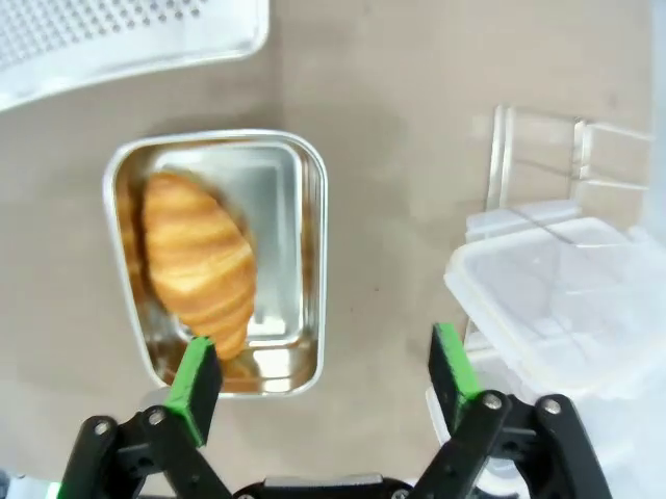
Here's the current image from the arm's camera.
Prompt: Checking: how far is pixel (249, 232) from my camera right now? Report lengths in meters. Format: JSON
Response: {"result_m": 0.268}

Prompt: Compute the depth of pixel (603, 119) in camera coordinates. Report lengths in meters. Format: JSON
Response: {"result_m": 0.280}

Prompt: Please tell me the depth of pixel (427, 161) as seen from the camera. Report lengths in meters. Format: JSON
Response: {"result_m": 0.271}

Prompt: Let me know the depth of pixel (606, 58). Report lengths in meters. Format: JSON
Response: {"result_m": 0.260}

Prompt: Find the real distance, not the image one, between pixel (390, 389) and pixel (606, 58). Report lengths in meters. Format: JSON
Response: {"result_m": 0.384}

